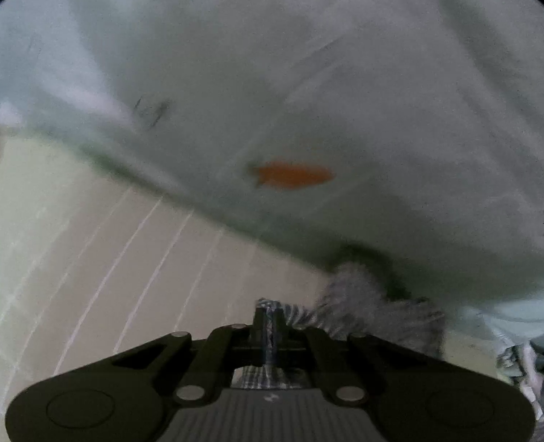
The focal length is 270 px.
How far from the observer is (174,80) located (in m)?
0.19

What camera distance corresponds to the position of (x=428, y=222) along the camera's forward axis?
0.708 feet

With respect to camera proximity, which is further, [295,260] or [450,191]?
[295,260]

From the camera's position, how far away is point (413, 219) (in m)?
0.22

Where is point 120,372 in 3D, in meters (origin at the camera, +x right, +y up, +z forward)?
(-0.043, -0.042, 0.059)

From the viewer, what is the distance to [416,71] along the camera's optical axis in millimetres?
143

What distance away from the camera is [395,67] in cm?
14.6

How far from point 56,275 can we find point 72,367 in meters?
0.09

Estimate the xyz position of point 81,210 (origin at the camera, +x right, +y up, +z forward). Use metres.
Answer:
(-0.207, 0.017, 0.242)

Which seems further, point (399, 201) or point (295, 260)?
point (295, 260)

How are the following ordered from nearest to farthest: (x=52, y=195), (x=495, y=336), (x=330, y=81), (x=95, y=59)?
(x=330, y=81) → (x=95, y=59) → (x=52, y=195) → (x=495, y=336)

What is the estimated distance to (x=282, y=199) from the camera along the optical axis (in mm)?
253

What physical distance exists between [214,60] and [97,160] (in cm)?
22.4

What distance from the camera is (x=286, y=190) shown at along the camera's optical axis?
242mm

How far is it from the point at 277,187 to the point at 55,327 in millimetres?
236

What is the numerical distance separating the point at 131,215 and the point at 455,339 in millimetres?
487

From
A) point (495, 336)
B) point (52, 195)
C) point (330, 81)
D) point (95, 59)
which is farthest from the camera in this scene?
point (495, 336)

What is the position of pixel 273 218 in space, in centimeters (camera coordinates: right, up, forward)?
(0.1, 0.2, 28.2)

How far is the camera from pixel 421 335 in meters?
0.27

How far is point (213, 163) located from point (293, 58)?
0.12 meters

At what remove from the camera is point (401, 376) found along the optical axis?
0.06m

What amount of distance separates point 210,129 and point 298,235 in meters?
0.15
